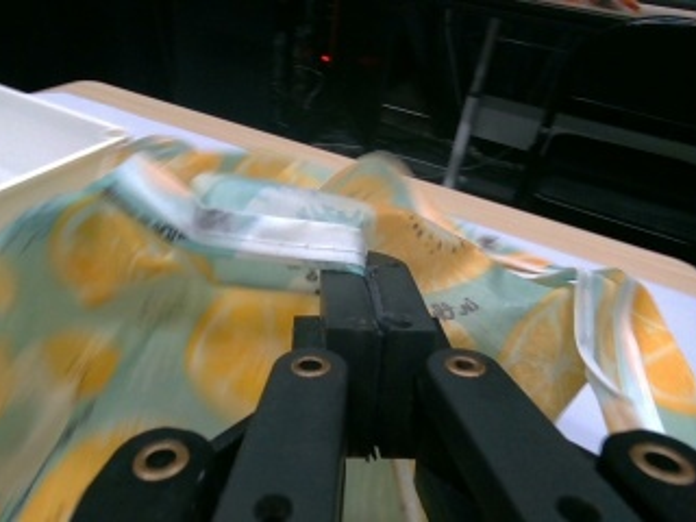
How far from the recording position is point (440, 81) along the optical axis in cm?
191.8

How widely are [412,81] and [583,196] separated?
47.80 inches

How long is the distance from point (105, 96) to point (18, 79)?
1.00 metres

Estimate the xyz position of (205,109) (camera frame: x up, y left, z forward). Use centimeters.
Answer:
(52.0, 49.2, 159.7)

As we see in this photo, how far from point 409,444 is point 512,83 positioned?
1756mm

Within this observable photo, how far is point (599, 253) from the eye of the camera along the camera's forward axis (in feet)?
1.45

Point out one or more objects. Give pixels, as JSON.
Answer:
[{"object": "cloth", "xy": [129, 270]}]

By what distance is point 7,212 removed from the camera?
25.2 centimetres

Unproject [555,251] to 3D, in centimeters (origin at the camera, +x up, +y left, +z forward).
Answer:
(0.8, -18.0, 42.2)

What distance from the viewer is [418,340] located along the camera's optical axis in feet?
0.27

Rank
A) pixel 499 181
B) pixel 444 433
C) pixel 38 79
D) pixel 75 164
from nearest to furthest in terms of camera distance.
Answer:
1. pixel 444 433
2. pixel 75 164
3. pixel 38 79
4. pixel 499 181

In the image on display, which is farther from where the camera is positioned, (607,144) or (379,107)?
(379,107)

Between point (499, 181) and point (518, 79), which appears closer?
point (518, 79)

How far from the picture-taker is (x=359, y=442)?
0.08 m

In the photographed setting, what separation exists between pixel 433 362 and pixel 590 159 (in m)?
1.21

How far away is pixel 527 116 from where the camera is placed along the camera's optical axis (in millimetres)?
1561

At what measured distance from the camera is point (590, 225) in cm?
100.4

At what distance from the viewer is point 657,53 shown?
0.86 meters
